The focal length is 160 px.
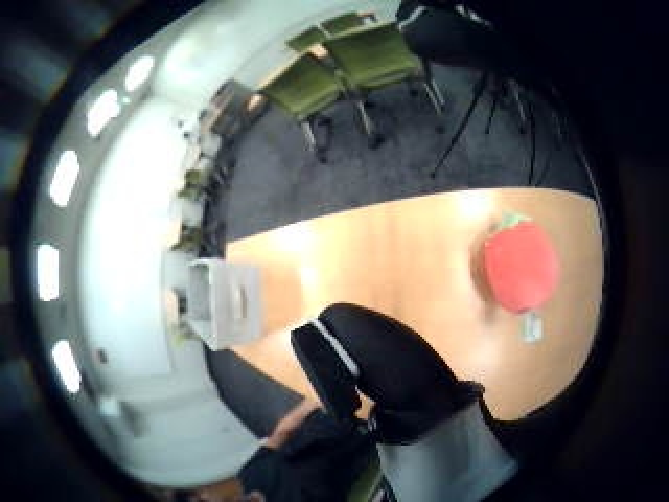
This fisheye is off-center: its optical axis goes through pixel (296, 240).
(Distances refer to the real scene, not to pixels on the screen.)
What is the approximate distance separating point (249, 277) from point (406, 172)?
110.8 cm

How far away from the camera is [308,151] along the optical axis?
146.1cm

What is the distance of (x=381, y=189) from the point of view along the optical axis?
987 mm

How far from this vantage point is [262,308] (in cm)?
42.6

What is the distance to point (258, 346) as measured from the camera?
42.4cm

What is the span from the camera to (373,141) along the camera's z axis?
1.000 m

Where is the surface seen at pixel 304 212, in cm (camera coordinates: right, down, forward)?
(6.0, -23.9, 137.2)

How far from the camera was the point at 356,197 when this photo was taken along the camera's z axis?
1.096m

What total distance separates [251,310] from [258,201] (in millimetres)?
1577

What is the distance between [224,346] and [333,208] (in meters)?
1.103

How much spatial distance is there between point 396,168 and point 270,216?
1197 millimetres

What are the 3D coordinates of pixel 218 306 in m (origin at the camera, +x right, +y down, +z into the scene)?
(-0.192, 0.162, 0.354)

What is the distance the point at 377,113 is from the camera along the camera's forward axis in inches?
41.07

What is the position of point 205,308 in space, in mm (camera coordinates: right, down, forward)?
(-372, 280, 575)

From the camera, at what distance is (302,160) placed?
1495 millimetres

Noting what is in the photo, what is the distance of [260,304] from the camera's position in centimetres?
43.1

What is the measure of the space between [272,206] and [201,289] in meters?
1.207

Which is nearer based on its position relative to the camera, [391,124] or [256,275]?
[256,275]

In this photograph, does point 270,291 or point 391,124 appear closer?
point 270,291

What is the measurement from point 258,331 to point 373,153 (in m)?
1.296
